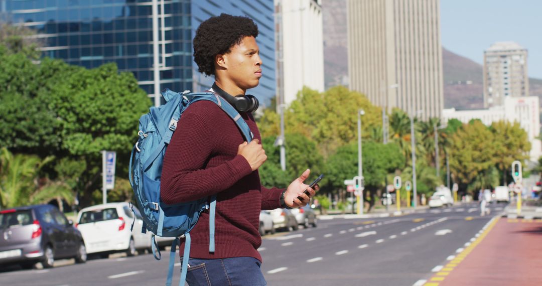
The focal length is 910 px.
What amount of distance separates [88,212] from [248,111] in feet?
72.1

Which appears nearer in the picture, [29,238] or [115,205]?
[29,238]

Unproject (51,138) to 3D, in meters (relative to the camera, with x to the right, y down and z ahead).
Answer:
(-10.60, -0.23, 44.12)

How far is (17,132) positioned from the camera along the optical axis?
4322cm

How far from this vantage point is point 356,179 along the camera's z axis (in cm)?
5697

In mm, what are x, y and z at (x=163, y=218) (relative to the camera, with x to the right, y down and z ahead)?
(-430, 300, 3646)

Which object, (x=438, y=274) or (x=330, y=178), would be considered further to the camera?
(x=330, y=178)

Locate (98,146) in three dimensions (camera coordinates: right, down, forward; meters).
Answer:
(-8.40, 0.16, 44.47)

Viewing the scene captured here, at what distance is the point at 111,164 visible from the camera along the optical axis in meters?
27.2

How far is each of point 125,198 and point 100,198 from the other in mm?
1643

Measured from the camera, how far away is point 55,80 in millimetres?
46594

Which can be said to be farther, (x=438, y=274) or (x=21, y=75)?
(x=21, y=75)

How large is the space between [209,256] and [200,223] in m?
0.14

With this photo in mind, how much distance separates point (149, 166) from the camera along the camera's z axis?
3697mm

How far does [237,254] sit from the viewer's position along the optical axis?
12.3ft

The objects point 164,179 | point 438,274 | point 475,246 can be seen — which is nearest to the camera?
point 164,179

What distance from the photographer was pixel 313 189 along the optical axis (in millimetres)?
4227

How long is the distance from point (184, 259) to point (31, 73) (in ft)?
141

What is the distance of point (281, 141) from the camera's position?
160ft

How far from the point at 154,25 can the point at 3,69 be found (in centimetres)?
1565

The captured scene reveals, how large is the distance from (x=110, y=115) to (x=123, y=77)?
129 inches

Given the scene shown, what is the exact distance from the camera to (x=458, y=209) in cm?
7400

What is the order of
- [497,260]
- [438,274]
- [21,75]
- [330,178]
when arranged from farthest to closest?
[330,178] > [21,75] > [497,260] > [438,274]
